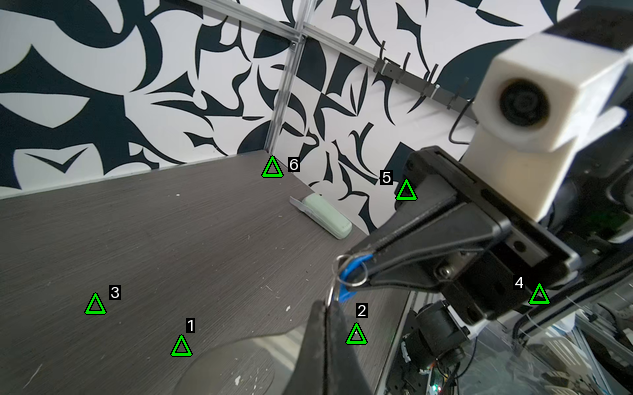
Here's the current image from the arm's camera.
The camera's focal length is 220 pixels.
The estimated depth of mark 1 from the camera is 0.34 m.
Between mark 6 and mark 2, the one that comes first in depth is mark 2.
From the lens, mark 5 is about 0.18 m away.
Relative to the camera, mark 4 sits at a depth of 0.12 m.
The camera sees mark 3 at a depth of 0.34 m.
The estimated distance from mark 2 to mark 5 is 0.41 m.
